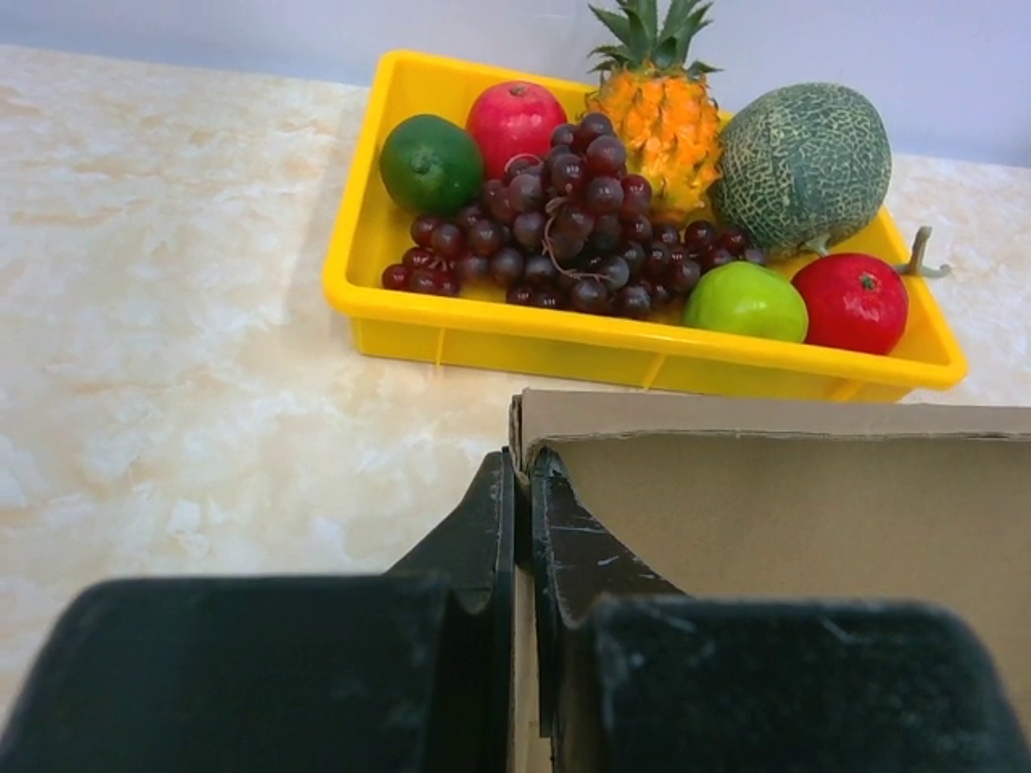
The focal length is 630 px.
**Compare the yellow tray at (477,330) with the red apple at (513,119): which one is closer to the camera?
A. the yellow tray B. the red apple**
A

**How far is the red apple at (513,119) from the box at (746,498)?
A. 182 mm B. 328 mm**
B

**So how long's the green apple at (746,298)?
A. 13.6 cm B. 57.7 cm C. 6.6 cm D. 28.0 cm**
C

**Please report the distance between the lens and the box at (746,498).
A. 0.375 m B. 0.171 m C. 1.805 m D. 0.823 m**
B

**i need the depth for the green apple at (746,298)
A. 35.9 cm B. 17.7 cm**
A

